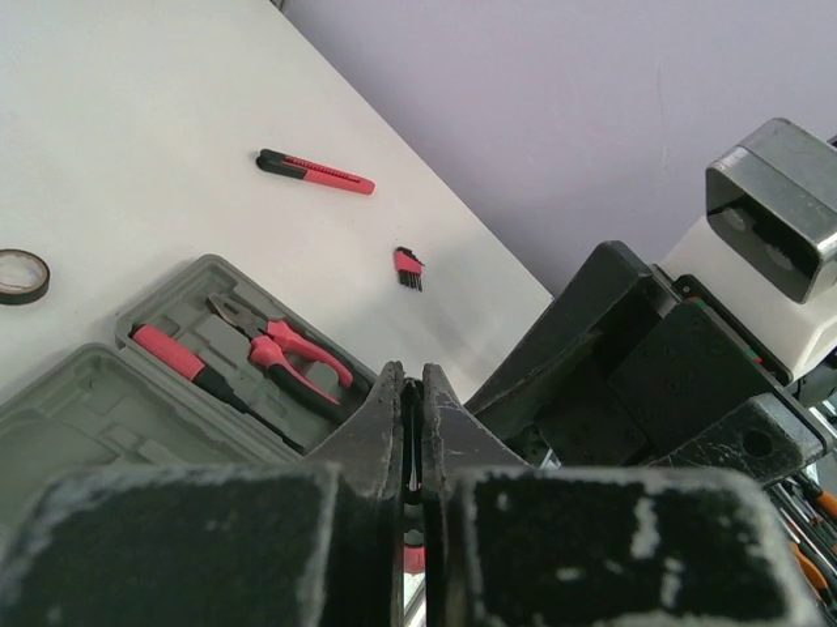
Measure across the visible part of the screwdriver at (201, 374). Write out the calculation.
Real size: about 13.2 cm
Opposite edges: (135, 326), (280, 431)
Apparent size = sqrt((280 - 135)^2 + (431 - 326)^2) = 179 px
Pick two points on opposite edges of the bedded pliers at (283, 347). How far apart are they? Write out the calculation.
Real size: about 4.4 cm
Opposite edges: (266, 371), (296, 331)
Apparent size = sqrt((296 - 266)^2 + (371 - 331)^2) = 50 px
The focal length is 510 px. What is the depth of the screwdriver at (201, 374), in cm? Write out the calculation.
Depth = focal length * real size / apparent size = 510 * 13.2 / 179 = 37.6 cm
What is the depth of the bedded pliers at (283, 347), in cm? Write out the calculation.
Depth = focal length * real size / apparent size = 510 * 4.4 / 50 = 44.9 cm
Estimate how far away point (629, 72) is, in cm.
67.2
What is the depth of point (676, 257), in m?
0.188
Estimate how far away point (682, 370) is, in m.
0.174
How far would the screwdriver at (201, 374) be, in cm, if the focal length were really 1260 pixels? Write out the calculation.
Depth = focal length * real size / apparent size = 1260 * 13.2 / 179 = 92.9 cm
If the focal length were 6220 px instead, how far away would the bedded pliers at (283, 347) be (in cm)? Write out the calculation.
Depth = focal length * real size / apparent size = 6220 * 4.4 / 50 = 547.4 cm
